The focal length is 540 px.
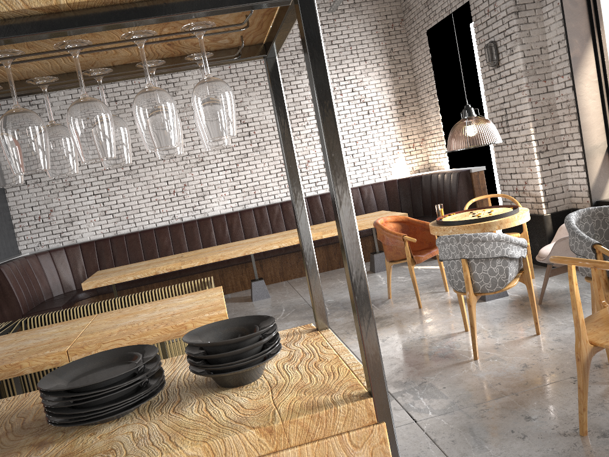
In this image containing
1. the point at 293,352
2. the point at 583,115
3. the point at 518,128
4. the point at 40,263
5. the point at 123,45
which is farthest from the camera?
the point at 40,263

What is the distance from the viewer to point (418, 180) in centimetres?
854

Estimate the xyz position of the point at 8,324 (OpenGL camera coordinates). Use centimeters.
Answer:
(-266, -86, -485)

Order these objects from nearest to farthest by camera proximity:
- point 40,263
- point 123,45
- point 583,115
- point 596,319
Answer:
point 123,45, point 596,319, point 583,115, point 40,263

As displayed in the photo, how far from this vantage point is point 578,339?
2.69m

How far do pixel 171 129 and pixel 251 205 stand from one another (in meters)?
7.67

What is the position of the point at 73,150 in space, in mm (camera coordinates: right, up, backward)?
(-638, 215, -1479)

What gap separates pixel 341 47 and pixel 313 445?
857cm

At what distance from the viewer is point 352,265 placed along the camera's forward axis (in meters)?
1.18

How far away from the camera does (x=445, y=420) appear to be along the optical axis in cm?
314

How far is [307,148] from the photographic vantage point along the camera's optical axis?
29.5ft

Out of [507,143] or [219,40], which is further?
[507,143]

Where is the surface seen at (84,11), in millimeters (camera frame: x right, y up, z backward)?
(-446, 439, -1080)

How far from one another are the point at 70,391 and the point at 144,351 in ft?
0.70

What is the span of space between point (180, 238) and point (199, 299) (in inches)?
168

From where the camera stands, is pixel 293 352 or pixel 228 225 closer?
pixel 293 352

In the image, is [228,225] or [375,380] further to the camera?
[228,225]

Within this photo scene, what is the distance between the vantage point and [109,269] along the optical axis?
7267 millimetres

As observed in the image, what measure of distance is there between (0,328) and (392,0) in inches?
302

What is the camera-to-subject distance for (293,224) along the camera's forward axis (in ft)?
27.9

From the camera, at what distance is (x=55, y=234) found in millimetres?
8360

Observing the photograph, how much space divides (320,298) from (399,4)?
8525 mm

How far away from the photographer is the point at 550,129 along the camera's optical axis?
19.2ft
